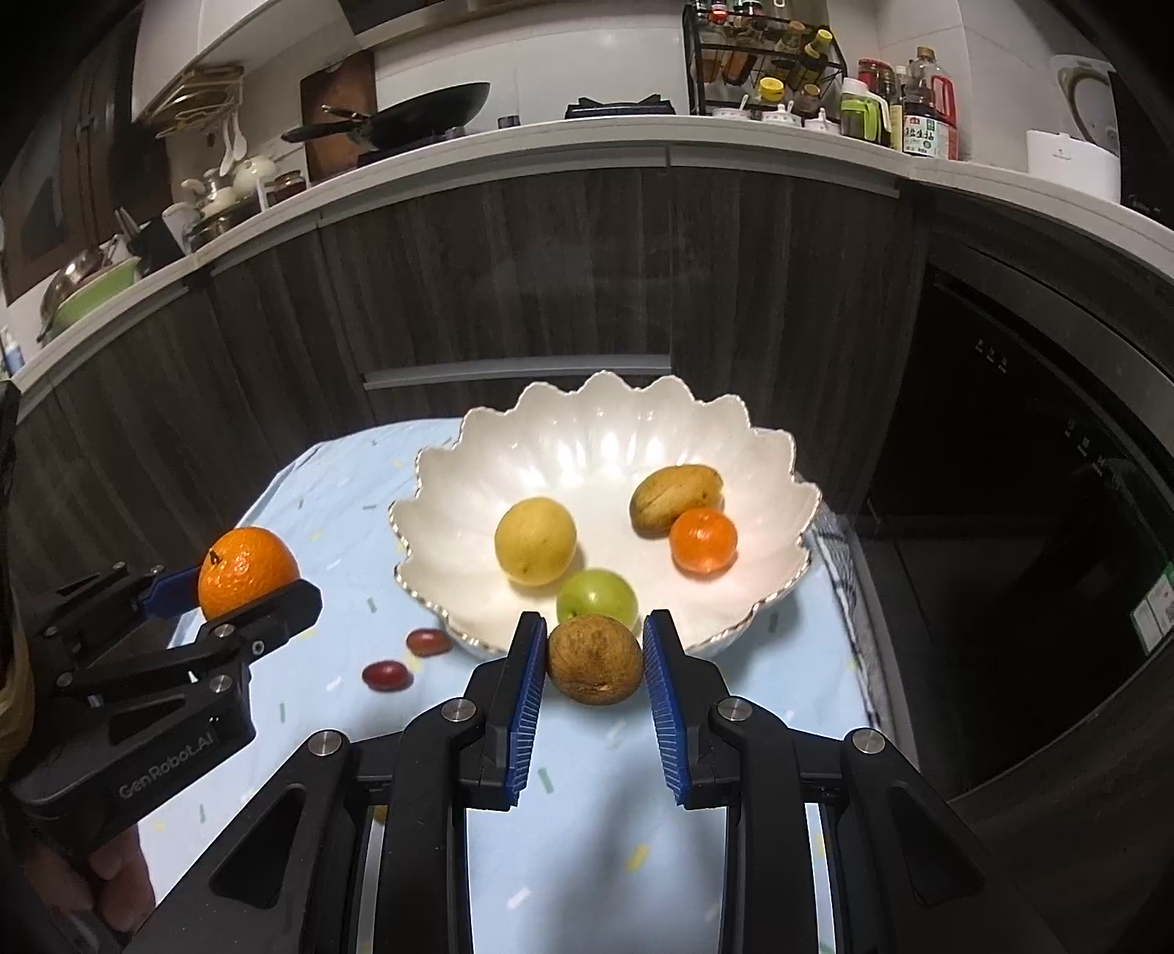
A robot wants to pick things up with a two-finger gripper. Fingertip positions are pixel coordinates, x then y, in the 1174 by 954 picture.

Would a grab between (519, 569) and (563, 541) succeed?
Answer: No

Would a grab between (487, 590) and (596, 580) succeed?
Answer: No

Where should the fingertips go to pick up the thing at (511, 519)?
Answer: [[484, 567], [592, 539]]

